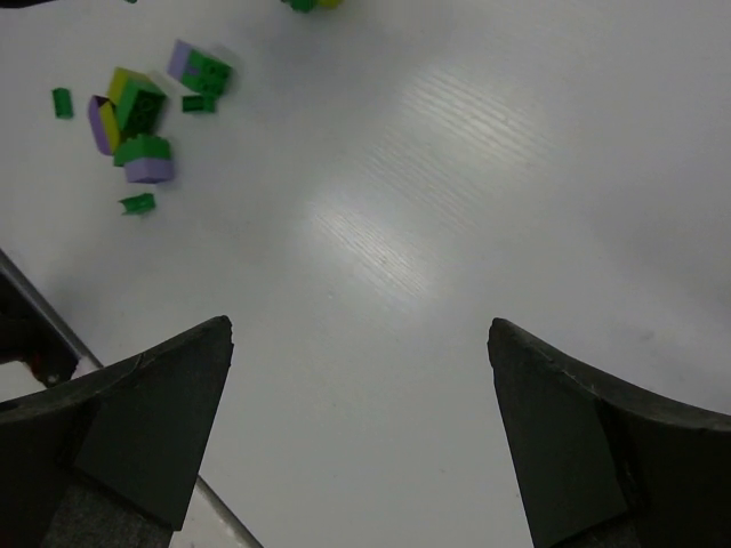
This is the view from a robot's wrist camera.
Report the point-to-point distance between the surface at (149,77) and the surface at (625,178). approximately 443 millimetres
Tell me the distance from the viewpoint to the surface at (625,178). approximately 276 millimetres
I'm trying to tell which is farther from the camera, the surface at (265,489) or the surface at (417,521). the surface at (265,489)
What's the distance from my viewpoint to the surface at (46,502)? approximately 68 millimetres
how far is it the surface at (417,521) to the surface at (265,489) approximately 164 millimetres
What's the range from the camera to the surface at (249,523)? approximately 466 millimetres
